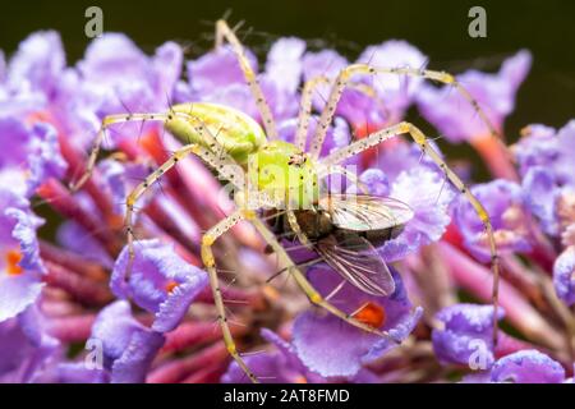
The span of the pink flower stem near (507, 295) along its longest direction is 1.3 cm.
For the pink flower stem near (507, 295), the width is 0.2 cm.
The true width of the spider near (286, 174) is 3.0 cm.
